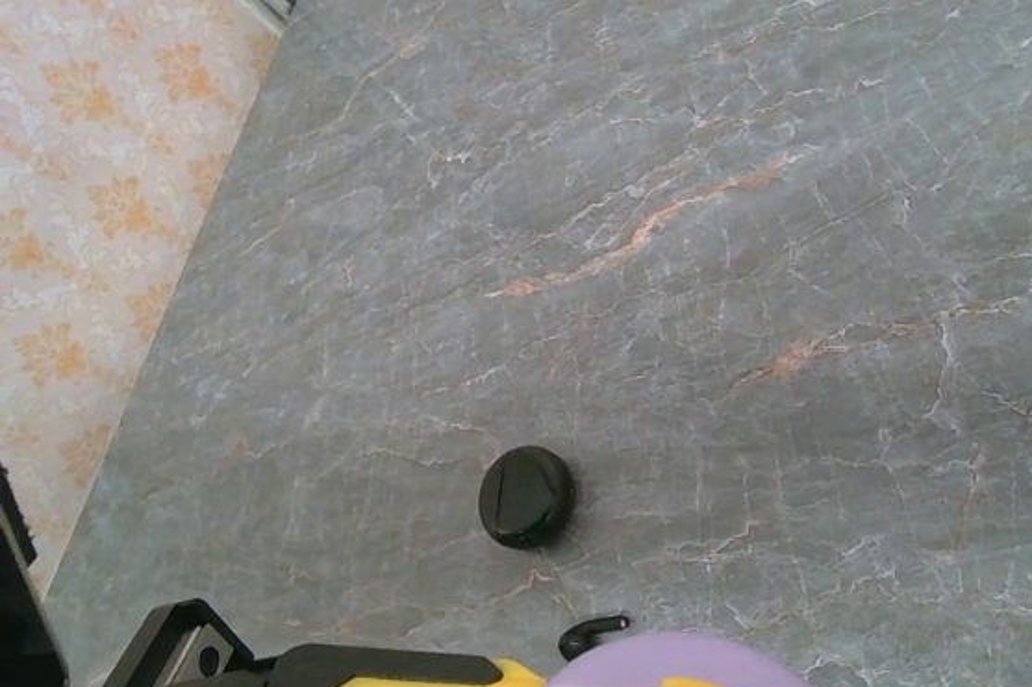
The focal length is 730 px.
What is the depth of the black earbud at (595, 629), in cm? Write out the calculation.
Physical span ≈ 3.1 cm
Endpoints: (561, 650), (623, 613)
Span in the image = √((623 − 561)² + (650 − 613)²) = 72 px
Depth = focal length × physical span ÷ span in the image = 730 × 3.1 ÷ 72 = 31.4 cm
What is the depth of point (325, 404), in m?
0.460
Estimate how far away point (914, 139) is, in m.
0.315
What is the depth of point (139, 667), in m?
0.139
